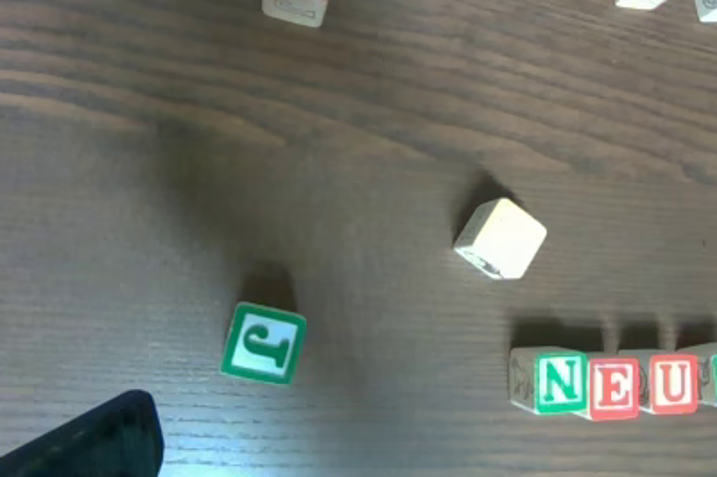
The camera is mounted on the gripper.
(1) Gripper aimed at the green cube at (266, 334), within 4 centimeters? Reply YES or NO.
Solution: NO
(2) In this picture, how far from the camera is the green cube at (266, 334)? (Unit: cm)
Solution: 24.8 centimeters
